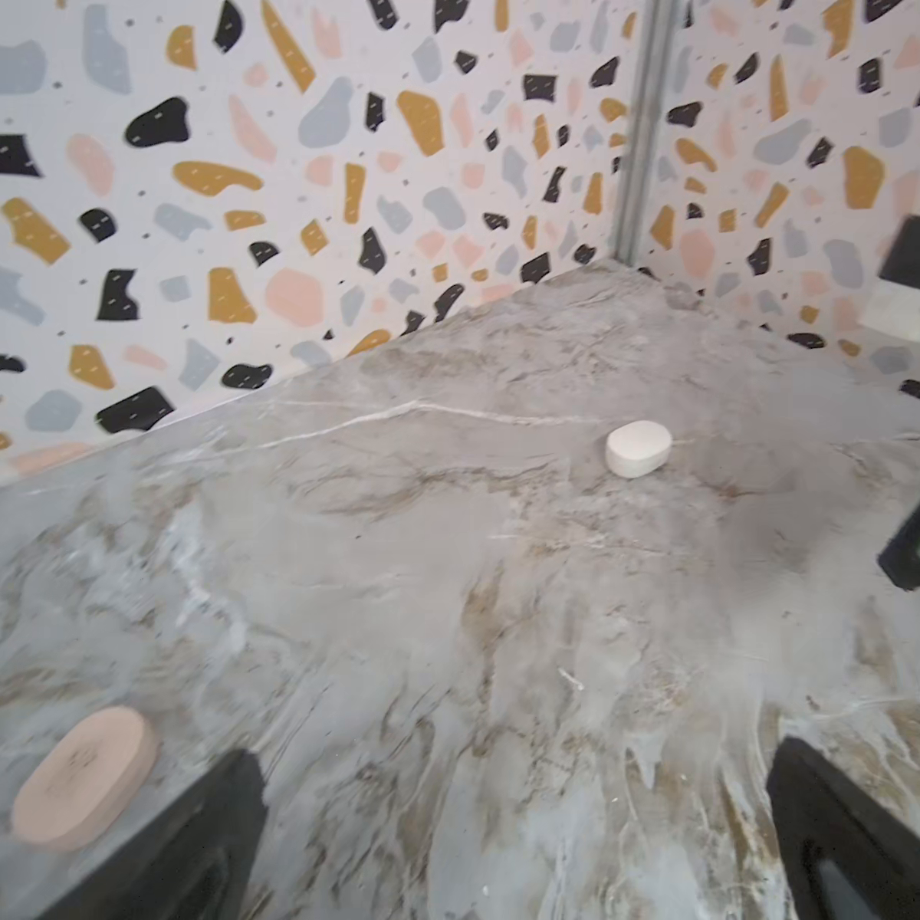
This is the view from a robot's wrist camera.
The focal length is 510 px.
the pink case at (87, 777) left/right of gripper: left
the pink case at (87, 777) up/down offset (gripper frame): down by 139 mm
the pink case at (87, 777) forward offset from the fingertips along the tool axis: 102 mm
